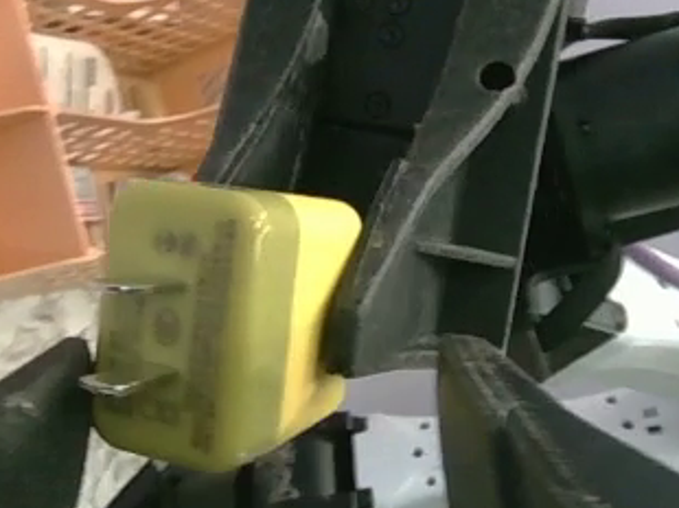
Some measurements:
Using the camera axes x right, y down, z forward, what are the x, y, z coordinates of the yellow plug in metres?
(-0.015, 0.021, 0.138)
